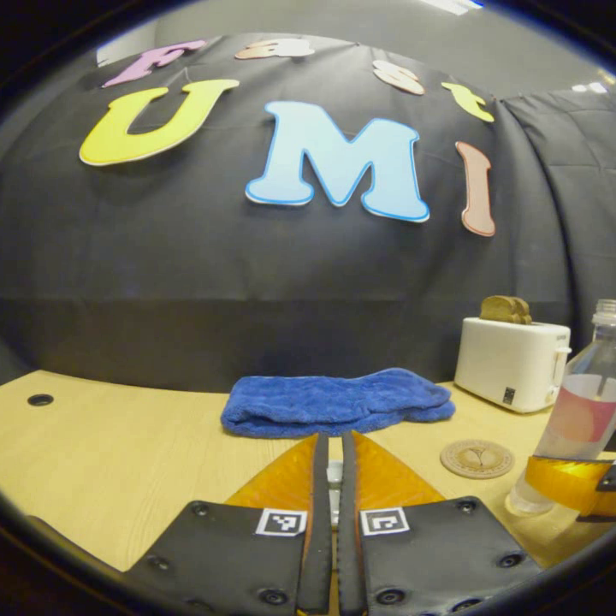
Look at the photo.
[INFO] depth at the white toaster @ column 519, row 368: 36.6 centimetres
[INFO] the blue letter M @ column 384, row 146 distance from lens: 49.8 centimetres
